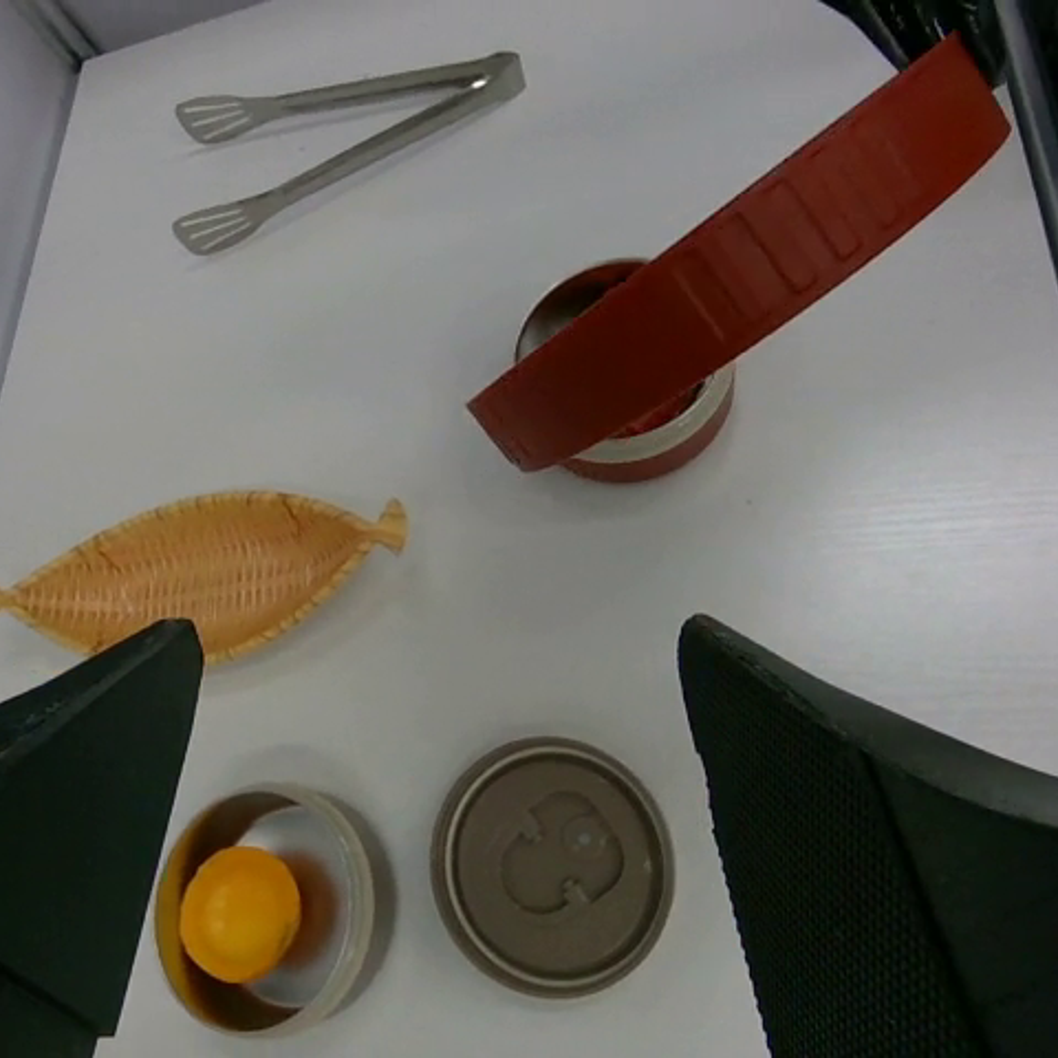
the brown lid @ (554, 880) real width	11.5 cm.
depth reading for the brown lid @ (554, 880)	41.2 cm.
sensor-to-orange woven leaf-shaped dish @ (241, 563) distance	53.3 cm.
